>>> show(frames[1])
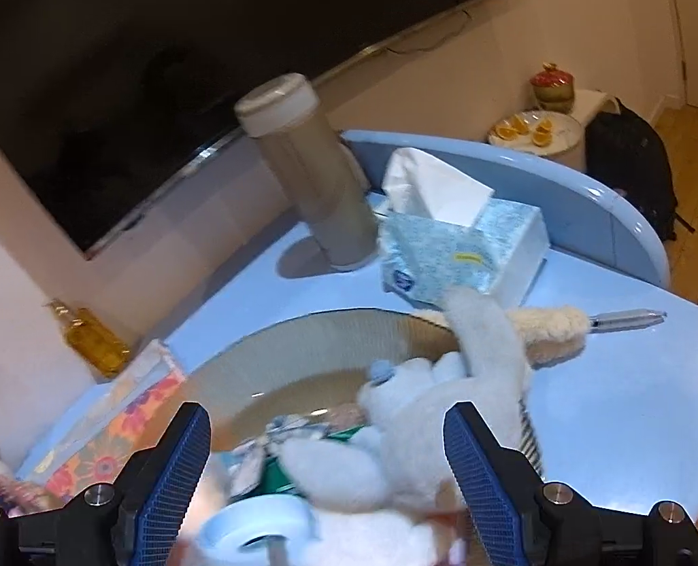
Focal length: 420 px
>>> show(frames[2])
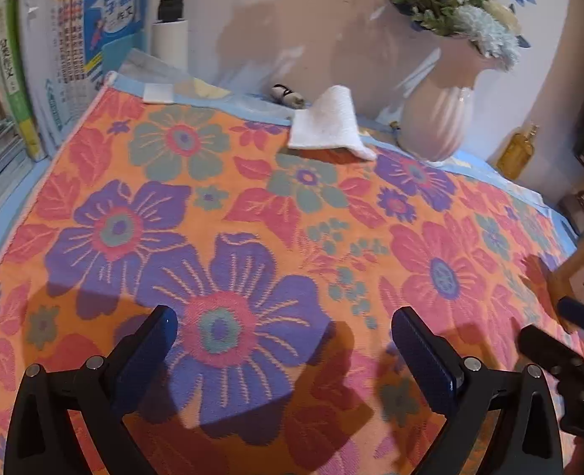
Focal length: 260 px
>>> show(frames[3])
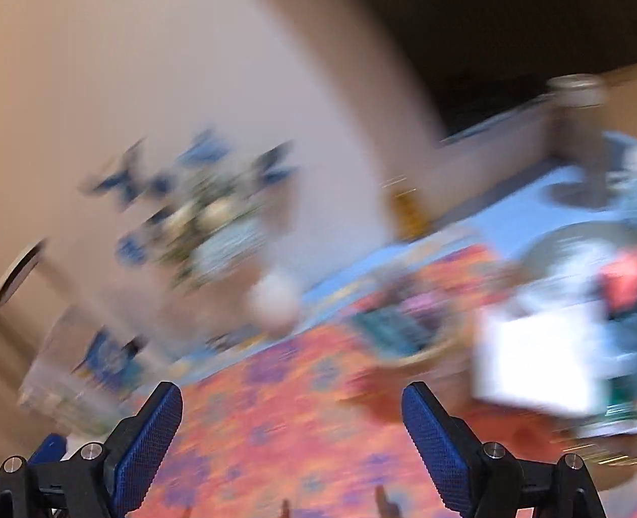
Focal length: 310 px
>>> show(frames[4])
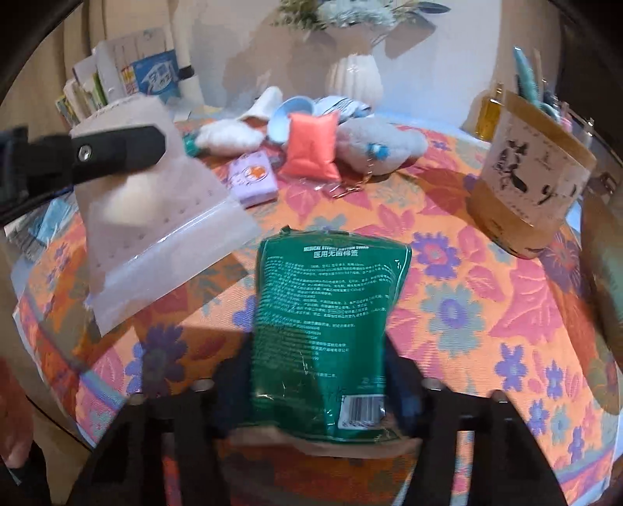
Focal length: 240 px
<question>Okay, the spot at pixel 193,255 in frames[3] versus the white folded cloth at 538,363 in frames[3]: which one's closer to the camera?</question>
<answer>I'd say the white folded cloth at 538,363 in frames[3].</answer>
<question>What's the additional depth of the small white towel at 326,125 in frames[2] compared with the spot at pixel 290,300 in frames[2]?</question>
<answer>9.0 centimetres, approximately.</answer>
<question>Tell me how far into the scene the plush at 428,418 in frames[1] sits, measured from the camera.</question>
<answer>About 18.6 centimetres from the camera.</answer>
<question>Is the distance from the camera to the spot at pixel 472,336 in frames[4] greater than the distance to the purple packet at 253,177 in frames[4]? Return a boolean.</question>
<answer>False</answer>
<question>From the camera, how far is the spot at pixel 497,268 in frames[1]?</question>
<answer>Its depth is about 30.3 centimetres.</answer>
